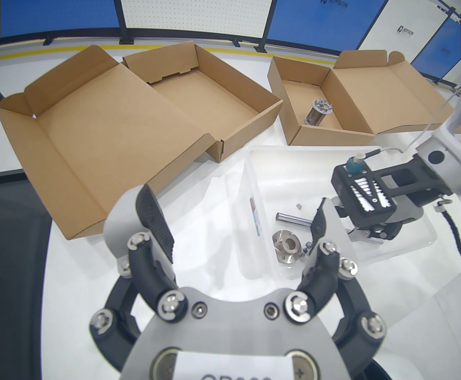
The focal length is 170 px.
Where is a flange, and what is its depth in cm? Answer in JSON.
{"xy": [286, 245], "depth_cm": 28.7}
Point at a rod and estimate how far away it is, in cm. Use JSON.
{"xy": [291, 217], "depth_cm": 31.7}
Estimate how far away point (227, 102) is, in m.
0.454
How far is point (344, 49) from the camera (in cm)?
197.2
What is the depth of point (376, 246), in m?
0.327
